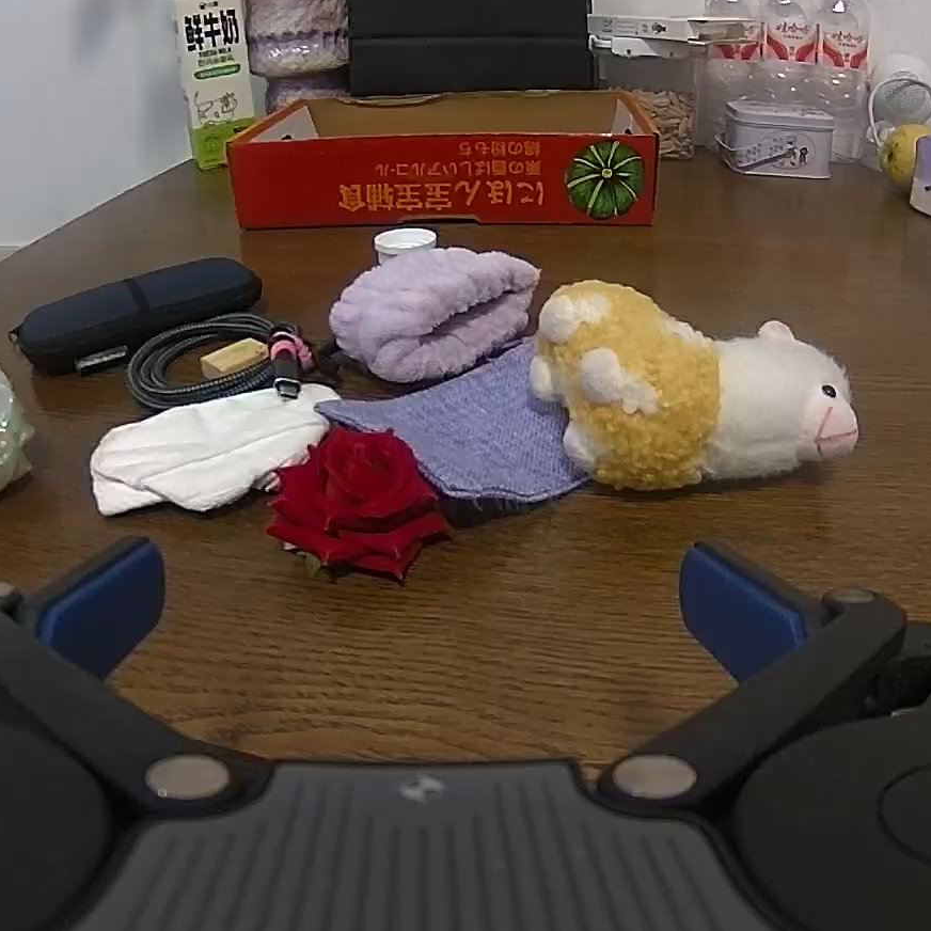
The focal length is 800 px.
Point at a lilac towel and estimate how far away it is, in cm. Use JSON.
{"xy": [420, 316], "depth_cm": 35.4}
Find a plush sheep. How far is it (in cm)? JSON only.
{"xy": [668, 404], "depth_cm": 26.0}
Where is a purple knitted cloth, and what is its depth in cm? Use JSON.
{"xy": [485, 442], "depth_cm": 32.7}
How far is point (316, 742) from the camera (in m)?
0.199
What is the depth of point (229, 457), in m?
0.306
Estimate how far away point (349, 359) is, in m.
0.399
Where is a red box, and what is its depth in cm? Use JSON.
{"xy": [490, 157], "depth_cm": 56.3}
